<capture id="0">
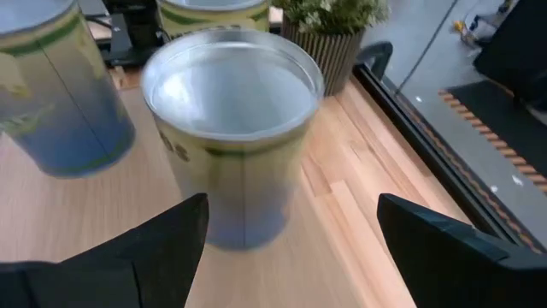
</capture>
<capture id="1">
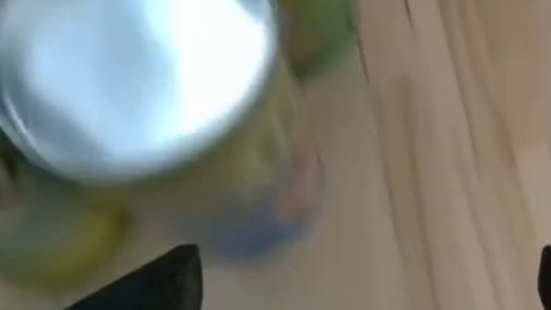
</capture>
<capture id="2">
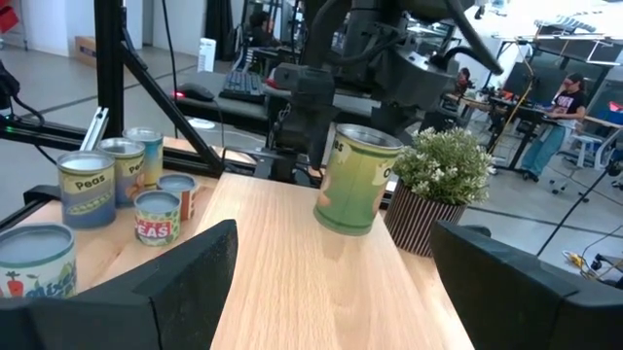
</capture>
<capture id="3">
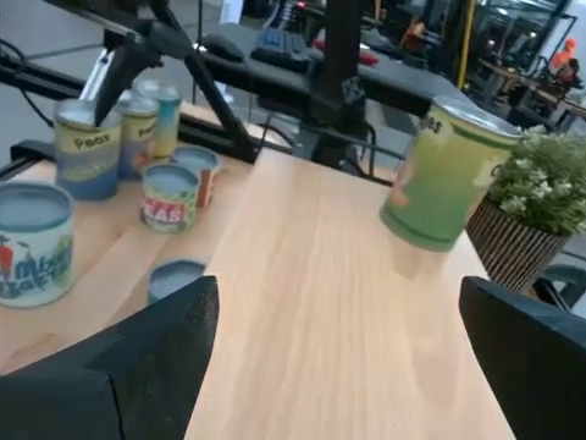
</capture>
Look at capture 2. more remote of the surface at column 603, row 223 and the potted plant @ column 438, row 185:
The surface at column 603, row 223
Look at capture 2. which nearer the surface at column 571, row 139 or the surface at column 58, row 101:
The surface at column 58, row 101
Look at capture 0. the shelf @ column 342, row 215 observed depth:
0.345 m
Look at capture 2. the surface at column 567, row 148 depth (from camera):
4.381 m
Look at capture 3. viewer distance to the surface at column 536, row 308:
0.080 m
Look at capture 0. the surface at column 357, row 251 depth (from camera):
0.316 m
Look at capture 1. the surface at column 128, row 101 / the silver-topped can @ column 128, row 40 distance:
0.016 m
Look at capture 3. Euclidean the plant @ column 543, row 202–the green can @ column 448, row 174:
0.273 m
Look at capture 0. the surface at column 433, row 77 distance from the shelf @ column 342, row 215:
2.252 m
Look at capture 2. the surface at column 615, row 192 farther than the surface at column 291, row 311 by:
4.186 m
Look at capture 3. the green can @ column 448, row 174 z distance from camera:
0.280 m
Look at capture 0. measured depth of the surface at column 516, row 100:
2.030 m
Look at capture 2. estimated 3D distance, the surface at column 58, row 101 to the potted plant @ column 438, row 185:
3.805 m
